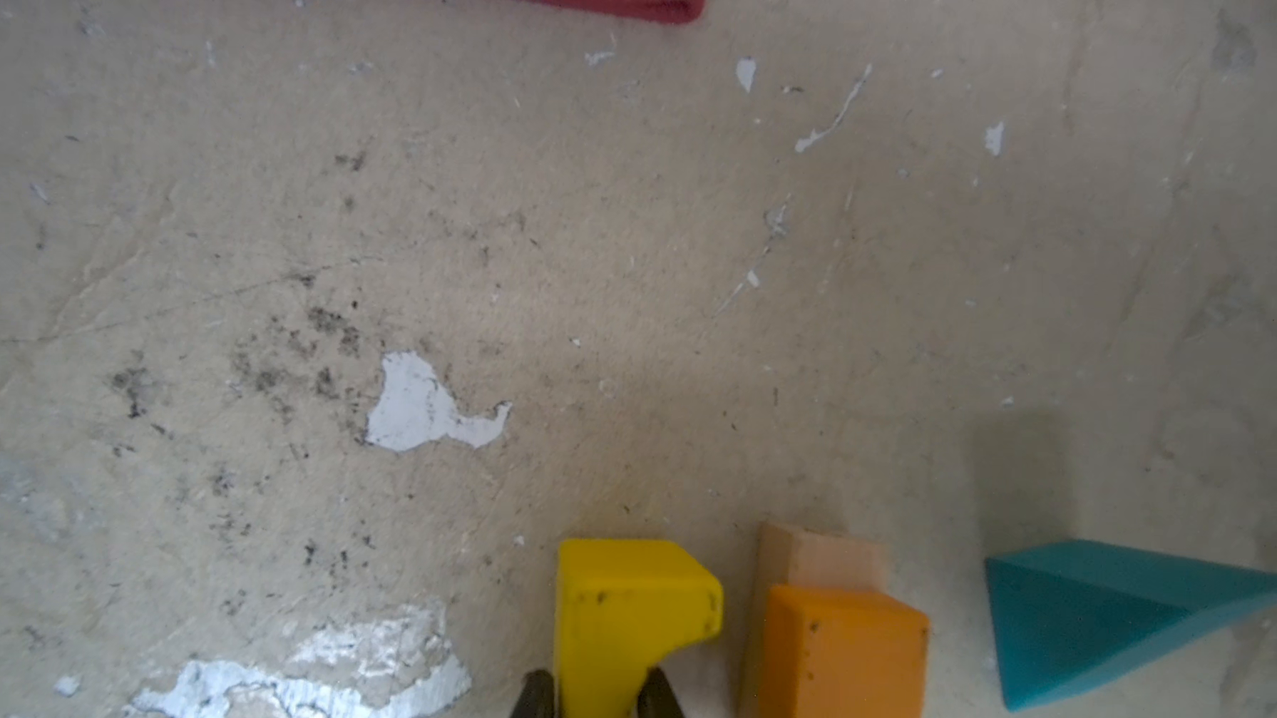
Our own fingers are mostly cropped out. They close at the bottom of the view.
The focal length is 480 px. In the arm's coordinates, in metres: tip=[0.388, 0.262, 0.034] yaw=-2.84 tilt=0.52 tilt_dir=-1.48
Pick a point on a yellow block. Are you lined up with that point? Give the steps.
Yellow block: pixel (637, 607)
Going straight down, the gripper lands at: (585, 700)
Offset right in the picture ~ 0.007 m
Offset up in the picture ~ 0.020 m
Picture right, in the arm's axes = (cos(yaw), sin(yaw)) = (cos(-2.84), sin(-2.84)) = (-0.955, -0.297)
Picture up, in the arm's axes = (-sin(yaw), cos(yaw)) = (0.297, -0.955)
Move = offset right * picture right + offset up * picture up = 0.007 * (-0.955, -0.297) + 0.020 * (0.297, -0.955) = (-0.001, -0.021) m
Target = tip + move = (0.388, 0.262) + (-0.001, -0.021) = (0.387, 0.241) m
Distance to move = sqrt((-0.001)**2 + (-0.021)**2) = 0.021 m
Lined up (within 0.02 m)? 0.021 >= 0.02, so no
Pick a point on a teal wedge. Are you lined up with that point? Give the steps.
Teal wedge: pixel (1093, 629)
Going straight down, the gripper lands at: (585, 700)
Offset right in the picture ~ 0.112 m
Offset up in the picture ~ 0.008 m
Picture right, in the arm's axes = (cos(yaw), sin(yaw)) = (cos(-2.84), sin(-2.84)) = (-0.955, -0.297)
Picture up, in the arm's axes = (-sin(yaw), cos(yaw)) = (0.297, -0.955)
Move = offset right * picture right + offset up * picture up = 0.112 * (-0.955, -0.297) + 0.008 * (0.297, -0.955) = (-0.105, -0.041) m
Target = tip + move = (0.388, 0.262) + (-0.105, -0.041) = (0.283, 0.221) m
Distance to move = sqrt((-0.105)**2 + (-0.041)**2) = 0.113 m
Lined up (within 0.02 m)? 0.113 >= 0.02, so no
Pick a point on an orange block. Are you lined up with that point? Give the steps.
Orange block: pixel (840, 704)
Going straight down, the gripper lands at: (585, 700)
Offset right in the picture ~ 0.048 m
Offset up in the picture ~ 0.000 m
Picture right, in the arm's axes = (cos(yaw), sin(yaw)) = (cos(-2.84), sin(-2.84)) = (-0.955, -0.297)
Picture up, in the arm's axes = (-sin(yaw), cos(yaw)) = (0.297, -0.955)
Move = offset right * picture right + offset up * picture up = 0.048 * (-0.955, -0.297) + 0.000 * (0.297, -0.955) = (-0.046, -0.014) m
Target = tip + move = (0.388, 0.262) + (-0.046, -0.014) = (0.342, 0.248) m
Distance to move = sqrt((-0.046)**2 + (-0.014)**2) = 0.048 m
Lined up (within 0.02 m)? 0.048 >= 0.02, so no
